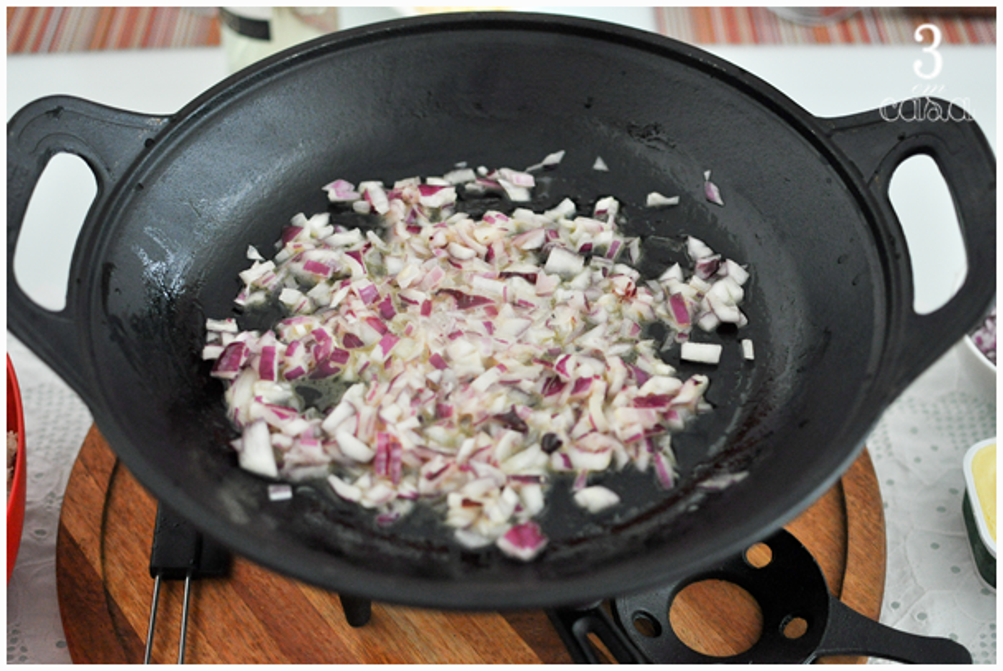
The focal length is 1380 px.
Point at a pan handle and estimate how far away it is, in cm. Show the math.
Position in the image: (969, 203)
Endpoints: (913, 101), (946, 348)
Apparent span = √((946 − 913)² + (348 − 101)²) = 249 px
Actual span ≈ 9.0 cm
Distance from the camera = focal length × actual span ÷ apparent span = 1380 × 9.0 ÷ 249 = 49.9 cm
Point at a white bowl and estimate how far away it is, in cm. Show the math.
Position in the image: (977, 370)
Endpoints: (962, 338), (993, 404)
Apparent span = √((993 − 962)² + (404 − 338)²) = 73 px
Actual span ≈ 3.2 cm
Distance from the camera = focal length × actual span ÷ apparent span = 1380 × 3.2 ÷ 73 = 60.5 cm
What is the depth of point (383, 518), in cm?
47.6
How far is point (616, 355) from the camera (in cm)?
52.7
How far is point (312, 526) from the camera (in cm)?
47.1
